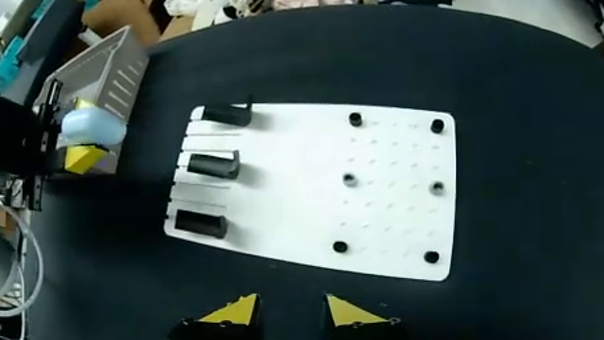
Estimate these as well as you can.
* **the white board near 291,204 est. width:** 6.2 in
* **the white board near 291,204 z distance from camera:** 10.3 in
